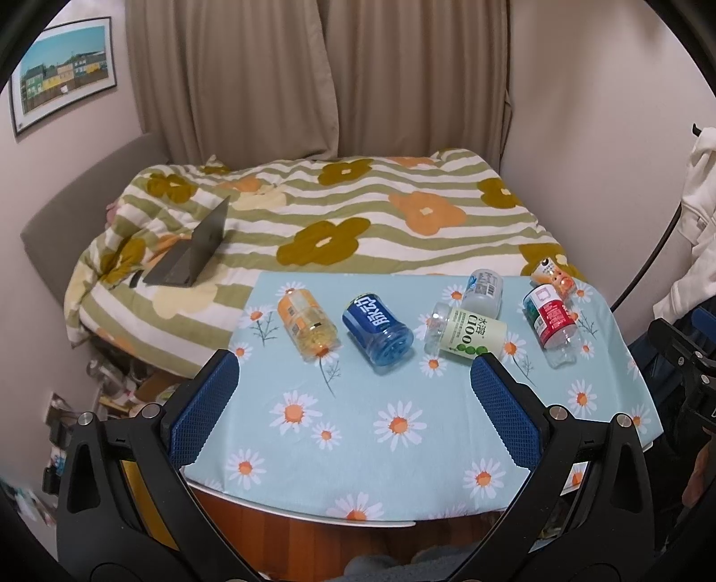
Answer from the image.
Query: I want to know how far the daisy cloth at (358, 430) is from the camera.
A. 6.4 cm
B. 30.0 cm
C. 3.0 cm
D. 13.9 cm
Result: B. 30.0 cm
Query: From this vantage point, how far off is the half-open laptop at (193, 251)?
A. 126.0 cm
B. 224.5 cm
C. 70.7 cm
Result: C. 70.7 cm
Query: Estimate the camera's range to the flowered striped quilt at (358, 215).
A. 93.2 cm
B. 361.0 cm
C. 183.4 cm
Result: A. 93.2 cm
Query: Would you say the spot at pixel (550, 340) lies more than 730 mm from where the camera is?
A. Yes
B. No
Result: B. No
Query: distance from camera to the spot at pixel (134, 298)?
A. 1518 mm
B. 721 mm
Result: B. 721 mm
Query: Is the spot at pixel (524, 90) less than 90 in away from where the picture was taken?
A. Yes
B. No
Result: A. Yes
